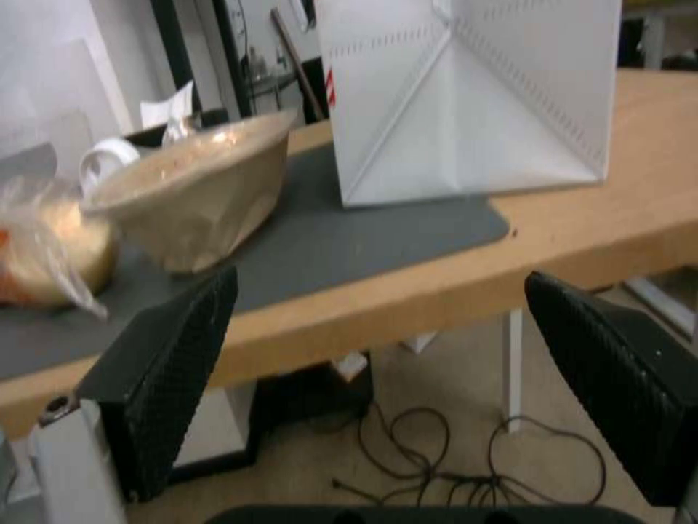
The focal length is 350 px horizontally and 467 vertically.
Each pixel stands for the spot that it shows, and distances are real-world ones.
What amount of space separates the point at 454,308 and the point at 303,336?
8.2 cm

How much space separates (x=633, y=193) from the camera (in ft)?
0.680

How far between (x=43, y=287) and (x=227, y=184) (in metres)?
0.161

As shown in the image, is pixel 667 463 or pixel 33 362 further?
pixel 33 362

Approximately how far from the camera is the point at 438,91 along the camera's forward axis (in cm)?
24.6

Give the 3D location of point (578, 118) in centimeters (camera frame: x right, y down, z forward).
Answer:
(14.5, -6.9, 22.0)

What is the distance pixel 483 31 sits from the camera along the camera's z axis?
22.4 centimetres

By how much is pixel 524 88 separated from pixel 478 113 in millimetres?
30

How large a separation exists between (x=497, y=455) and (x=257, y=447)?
0.726 metres

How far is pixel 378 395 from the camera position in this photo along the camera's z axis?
119.0cm

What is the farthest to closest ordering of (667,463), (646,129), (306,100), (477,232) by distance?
(306,100), (646,129), (477,232), (667,463)

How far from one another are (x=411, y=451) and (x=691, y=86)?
871mm

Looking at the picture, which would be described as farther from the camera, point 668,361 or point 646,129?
point 646,129

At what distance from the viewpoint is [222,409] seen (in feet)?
3.386

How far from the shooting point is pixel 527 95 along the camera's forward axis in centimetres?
22.7

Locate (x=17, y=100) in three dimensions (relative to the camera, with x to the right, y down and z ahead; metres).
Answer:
(-0.708, -0.263, 0.744)

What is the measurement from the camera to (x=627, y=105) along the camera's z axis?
336 mm

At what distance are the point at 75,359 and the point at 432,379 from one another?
109.1cm

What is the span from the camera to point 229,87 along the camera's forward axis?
1320mm

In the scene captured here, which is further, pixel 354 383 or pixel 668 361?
pixel 354 383

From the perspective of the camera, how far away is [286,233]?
0.991 ft

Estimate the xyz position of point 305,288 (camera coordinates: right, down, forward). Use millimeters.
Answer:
(-28, 11, 224)

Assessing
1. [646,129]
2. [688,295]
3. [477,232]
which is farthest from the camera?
[688,295]
